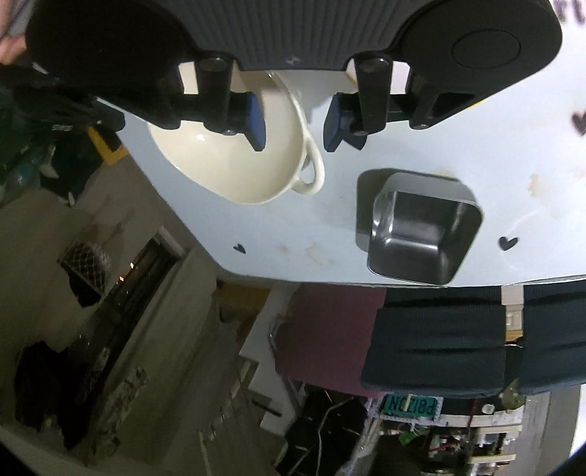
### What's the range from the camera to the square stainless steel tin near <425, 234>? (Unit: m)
Approx. 0.286 m

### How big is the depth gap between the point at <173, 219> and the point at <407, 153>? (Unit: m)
Approx. 1.880 m

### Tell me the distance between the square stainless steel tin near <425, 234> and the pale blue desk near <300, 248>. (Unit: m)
Approx. 0.178 m

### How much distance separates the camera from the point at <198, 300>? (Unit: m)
Approx. 2.415 m

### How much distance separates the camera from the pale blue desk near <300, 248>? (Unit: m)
Approx. 0.394 m

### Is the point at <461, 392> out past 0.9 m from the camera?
Nope

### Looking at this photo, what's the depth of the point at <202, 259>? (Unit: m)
Approx. 2.460 m

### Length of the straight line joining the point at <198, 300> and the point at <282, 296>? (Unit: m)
Approx. 0.845 m

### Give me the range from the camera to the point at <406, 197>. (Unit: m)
Approx. 0.263 m

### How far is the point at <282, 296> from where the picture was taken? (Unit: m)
Approx. 2.253 m

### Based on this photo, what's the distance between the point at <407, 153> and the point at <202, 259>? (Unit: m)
Approx. 2.487 m

